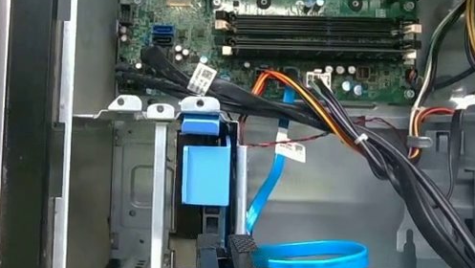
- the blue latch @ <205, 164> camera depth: 7 inches
